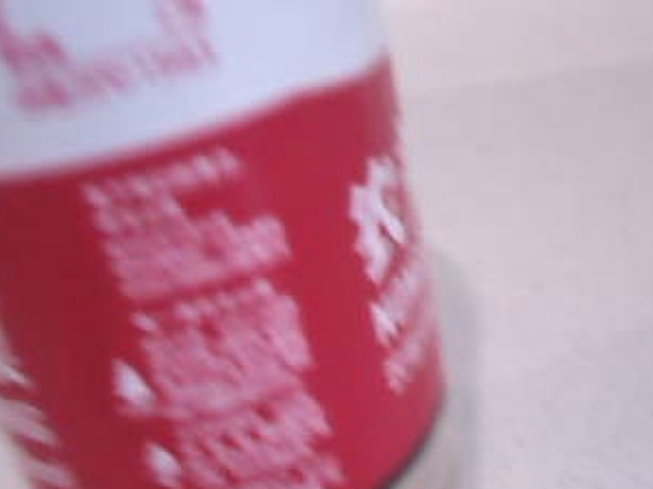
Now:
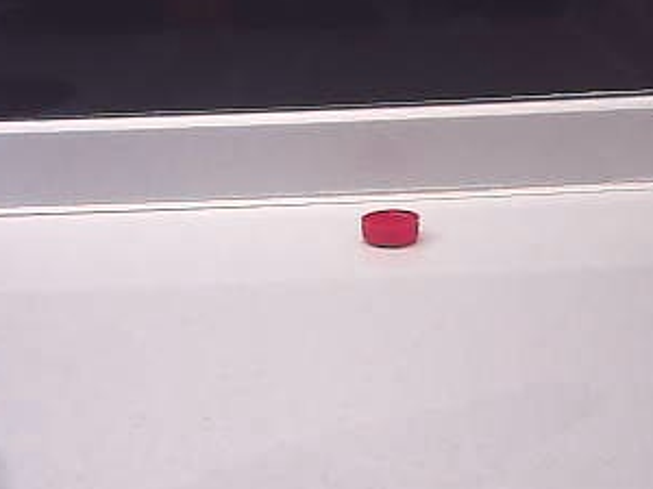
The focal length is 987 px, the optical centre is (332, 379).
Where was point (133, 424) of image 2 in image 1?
[623, 209]
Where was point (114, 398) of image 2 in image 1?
[575, 181]
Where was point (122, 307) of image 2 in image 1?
[529, 82]
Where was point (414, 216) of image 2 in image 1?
out of view
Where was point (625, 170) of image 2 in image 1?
out of view
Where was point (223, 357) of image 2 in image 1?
out of view
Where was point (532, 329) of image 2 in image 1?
out of view
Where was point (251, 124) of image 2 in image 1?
out of view
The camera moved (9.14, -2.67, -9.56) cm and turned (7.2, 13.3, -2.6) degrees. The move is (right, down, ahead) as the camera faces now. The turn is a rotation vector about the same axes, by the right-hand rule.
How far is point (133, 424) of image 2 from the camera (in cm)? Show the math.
Match in image 1: (623, 209)
Lens distortion: small
Corrected for the turn = (623, 209) rotated by (-7.2, -13.3, 2.6) degrees = (388, 347)
Shift in x = 388 - 133 = 255 px
Pixels from centre = 388 - 332 = 56 px
Depth = (focal length · move right - pixels from centre · move ahead) / shift = (987 · 9.14 - 56 · (-9.56)) / 255 = (9021.18 - (-535.36)) / 255 = 9556.54 / 255 = 37.5 cm
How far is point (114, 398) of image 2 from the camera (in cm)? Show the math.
Match in image 1: (575, 181)
Lens distortion: small
Corrected for the turn = (575, 181) rotated by (-7.2, -13.3, 2.6) degrees = (344, 317)
Shift in x = 344 - 114 = 230 px
Pixels from centre = 344 - 332 = 12 px
Depth = (focal length · move right - pixels from centre · move ahead) / shift = (987 · 9.14 - 12 · (-9.56)) / 230 = (9021.18 - (-114.72)) / 230 = 9135.9 / 230 = 39.7 cm
